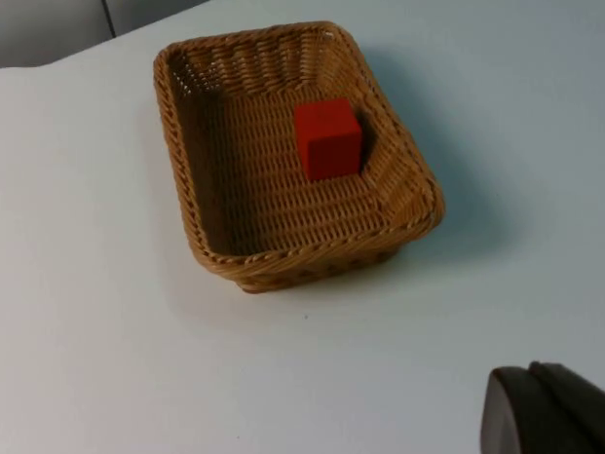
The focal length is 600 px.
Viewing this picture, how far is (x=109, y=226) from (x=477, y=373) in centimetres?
33.8

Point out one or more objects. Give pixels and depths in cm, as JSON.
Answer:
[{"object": "cube", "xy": [328, 138], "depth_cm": 52.9}, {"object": "basket", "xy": [312, 270], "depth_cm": 48.4}]

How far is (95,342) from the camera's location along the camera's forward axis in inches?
18.38

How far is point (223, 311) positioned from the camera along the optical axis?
48.1 cm

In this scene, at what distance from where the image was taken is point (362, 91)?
560 millimetres

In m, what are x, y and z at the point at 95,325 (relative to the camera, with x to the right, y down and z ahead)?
(-0.164, 0.079, 0.477)

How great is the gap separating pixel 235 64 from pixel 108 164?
0.526ft

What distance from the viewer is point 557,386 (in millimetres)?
107

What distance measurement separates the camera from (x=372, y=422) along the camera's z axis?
419mm

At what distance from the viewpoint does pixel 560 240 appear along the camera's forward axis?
51.6 centimetres

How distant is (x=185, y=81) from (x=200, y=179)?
0.447 ft

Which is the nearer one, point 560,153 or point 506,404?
point 506,404

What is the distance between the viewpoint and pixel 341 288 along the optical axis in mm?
492

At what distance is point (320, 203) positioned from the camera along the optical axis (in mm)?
544

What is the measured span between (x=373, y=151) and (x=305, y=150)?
6.4cm

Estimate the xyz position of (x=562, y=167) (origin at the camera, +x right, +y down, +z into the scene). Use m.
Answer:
(0.247, -0.057, 0.572)

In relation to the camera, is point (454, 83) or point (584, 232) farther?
point (454, 83)
